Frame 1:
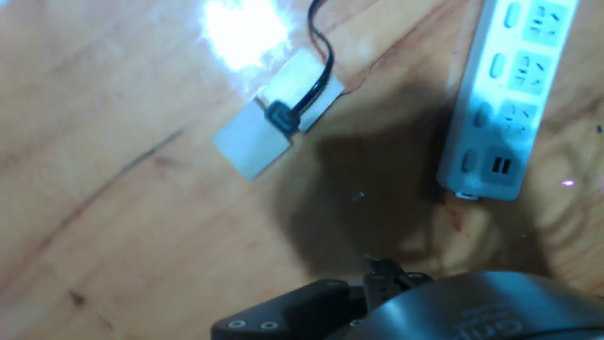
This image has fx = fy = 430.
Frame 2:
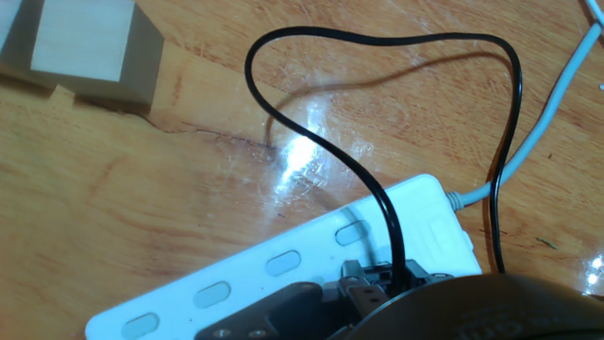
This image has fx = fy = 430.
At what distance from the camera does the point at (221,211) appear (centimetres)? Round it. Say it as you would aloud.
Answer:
twenty-eight centimetres
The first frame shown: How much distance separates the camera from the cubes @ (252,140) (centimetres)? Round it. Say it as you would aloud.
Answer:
thirty-five centimetres
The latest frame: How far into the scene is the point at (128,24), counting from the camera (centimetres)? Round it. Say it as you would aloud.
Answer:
twenty-four centimetres
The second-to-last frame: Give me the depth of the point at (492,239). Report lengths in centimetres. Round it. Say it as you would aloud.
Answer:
forty-four centimetres
